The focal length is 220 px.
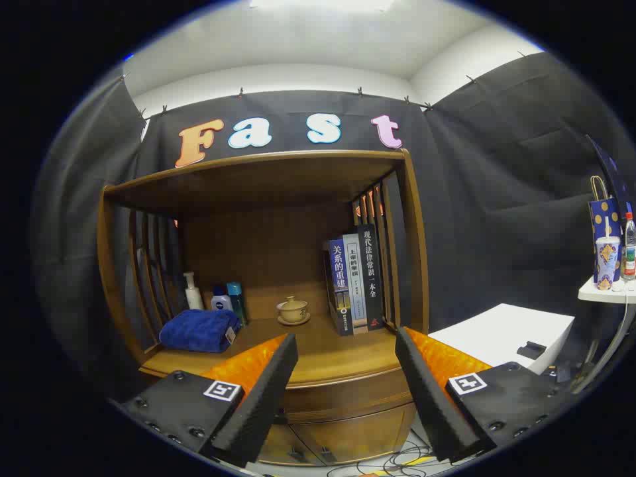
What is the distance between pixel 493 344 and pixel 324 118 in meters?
1.786

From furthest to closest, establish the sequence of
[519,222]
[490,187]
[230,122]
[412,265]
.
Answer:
1. [230,122]
2. [490,187]
3. [519,222]
4. [412,265]

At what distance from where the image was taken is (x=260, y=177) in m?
0.415

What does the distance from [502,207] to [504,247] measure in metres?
0.282

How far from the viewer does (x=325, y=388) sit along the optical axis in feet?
0.967

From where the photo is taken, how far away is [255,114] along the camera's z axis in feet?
4.288

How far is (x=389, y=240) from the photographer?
44.9cm

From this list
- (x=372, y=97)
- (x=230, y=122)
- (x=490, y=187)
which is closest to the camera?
(x=490, y=187)

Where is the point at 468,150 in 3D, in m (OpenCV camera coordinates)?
(1.056, -0.757, 1.171)

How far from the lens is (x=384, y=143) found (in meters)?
1.424

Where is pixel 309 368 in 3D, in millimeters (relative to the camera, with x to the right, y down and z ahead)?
(-25, 280, 343)

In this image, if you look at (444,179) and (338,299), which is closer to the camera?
(338,299)

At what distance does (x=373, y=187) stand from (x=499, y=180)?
3.539 feet

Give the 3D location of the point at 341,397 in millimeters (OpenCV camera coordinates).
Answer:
(32, 343, 300)

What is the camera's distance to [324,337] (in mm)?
490

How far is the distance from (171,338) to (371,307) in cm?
51.7

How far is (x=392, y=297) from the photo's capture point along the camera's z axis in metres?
0.439

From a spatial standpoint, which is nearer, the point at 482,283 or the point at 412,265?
the point at 412,265

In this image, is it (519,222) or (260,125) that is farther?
(260,125)

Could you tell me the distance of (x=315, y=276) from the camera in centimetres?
71.0

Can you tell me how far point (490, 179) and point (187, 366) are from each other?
173.3cm

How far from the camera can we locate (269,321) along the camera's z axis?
0.646 meters

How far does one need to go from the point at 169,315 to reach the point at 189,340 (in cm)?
14.6
